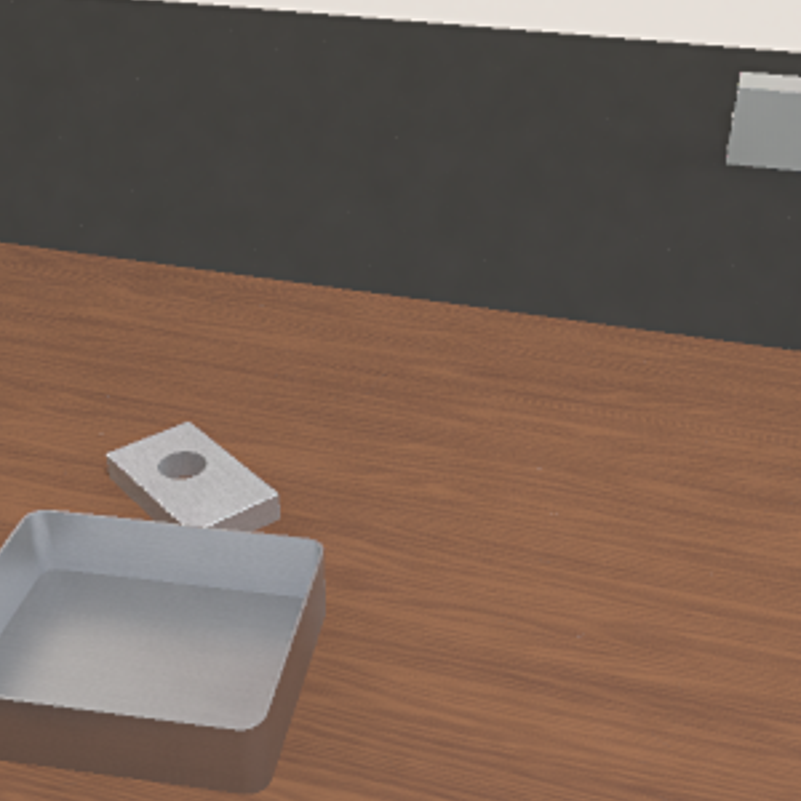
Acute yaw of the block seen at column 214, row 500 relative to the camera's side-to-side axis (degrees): 50
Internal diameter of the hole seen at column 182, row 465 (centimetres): 3.4
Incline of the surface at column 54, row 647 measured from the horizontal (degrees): 0
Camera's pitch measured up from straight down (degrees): 58
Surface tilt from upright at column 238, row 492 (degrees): 89
